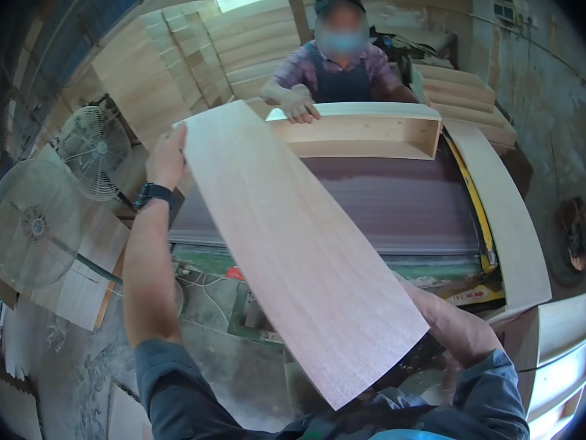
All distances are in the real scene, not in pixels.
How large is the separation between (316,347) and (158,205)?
280mm

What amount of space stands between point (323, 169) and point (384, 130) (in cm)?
26.1

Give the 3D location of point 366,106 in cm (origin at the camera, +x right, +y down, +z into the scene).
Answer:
(22.6, -34.4, 60.1)

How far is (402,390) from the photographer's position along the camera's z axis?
44.9 centimetres

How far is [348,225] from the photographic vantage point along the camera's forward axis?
308 mm

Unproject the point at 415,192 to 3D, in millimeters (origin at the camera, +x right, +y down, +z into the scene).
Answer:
(358, -82, 587)

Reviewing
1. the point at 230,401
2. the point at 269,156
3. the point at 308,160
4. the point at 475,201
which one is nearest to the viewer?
the point at 269,156

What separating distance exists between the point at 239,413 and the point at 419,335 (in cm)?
119.9

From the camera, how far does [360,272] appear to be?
0.911ft

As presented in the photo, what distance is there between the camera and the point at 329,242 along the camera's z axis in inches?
11.55

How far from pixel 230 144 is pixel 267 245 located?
19.6 centimetres

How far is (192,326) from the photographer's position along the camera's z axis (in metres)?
1.228

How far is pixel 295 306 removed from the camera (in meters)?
0.248

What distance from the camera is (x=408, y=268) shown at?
1.552ft

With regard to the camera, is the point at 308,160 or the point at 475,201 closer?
the point at 475,201

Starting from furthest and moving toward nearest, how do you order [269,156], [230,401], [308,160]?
[230,401]
[308,160]
[269,156]

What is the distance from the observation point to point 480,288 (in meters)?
0.414

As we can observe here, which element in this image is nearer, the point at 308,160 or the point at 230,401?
the point at 308,160

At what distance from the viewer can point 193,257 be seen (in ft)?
2.150

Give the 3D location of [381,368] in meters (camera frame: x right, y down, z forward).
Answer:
(0.108, 0.178, 0.214)

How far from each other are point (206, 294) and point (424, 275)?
129.5cm

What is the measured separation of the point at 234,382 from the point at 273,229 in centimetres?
116.3
